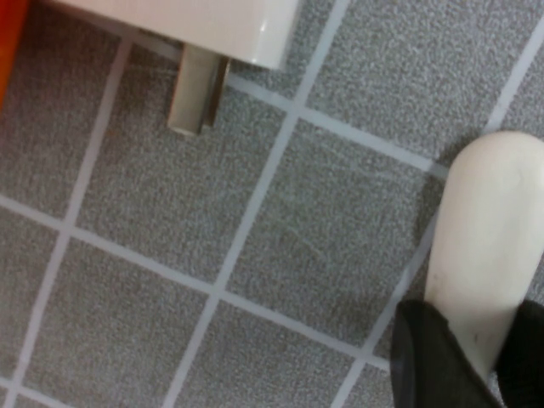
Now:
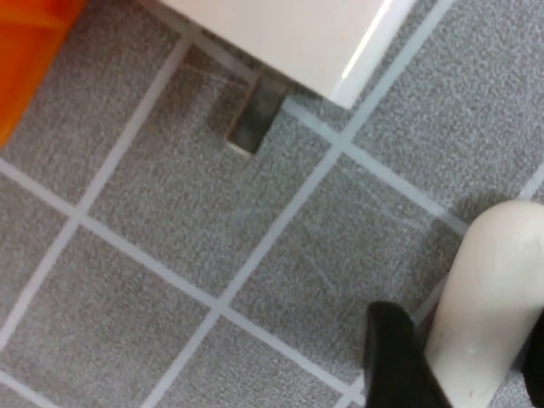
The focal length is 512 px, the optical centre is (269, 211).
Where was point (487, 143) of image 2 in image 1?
[442, 78]
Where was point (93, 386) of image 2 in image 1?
[116, 388]
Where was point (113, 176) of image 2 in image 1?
[90, 185]
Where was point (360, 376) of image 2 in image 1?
[369, 338]
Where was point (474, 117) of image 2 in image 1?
[422, 55]
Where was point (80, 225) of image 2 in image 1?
[71, 237]
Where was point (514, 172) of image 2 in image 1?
[477, 101]
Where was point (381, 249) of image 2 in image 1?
[359, 206]
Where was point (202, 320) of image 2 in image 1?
[203, 308]
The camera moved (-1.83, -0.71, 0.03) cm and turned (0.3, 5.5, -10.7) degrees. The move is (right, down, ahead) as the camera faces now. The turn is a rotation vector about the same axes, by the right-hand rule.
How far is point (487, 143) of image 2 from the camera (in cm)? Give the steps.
Same point in image 1: (442, 78)
Lens distortion: small
Corrected for the turn = (442, 78) rotated by (-0.3, -5.5, 10.7) degrees = (409, 114)
Shift in x = 409 − 487 = -78 px
Pixels from centre = 409 − 269 = 140 px
Depth = (focal length × move right − pixels from centre × move ahead) / shift = (512 × (-1.83) − 140 × 0.03) / (-78) = (-936.96 − 4.2) / (-78) = -941.16 / (-78) = 12.1 cm
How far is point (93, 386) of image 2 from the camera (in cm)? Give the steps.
Same point in image 1: (116, 388)
Lens distortion: small
Corrected for the turn = (116, 388) rotated by (-0.3, -5.5, 10.7) degrees = (28, 360)
Shift in x = 28 − 93 = -65 px
Pixels from centre = 28 − 269 = -241 px
Depth = (focal length × move right − pixels from centre × move ahead) / shift = (512 × (-1.83) − (-241) × 0.03) / (-65) = (-936.96 − (-7.23)) / (-65) = -929.73 / (-65) = 14.3 cm
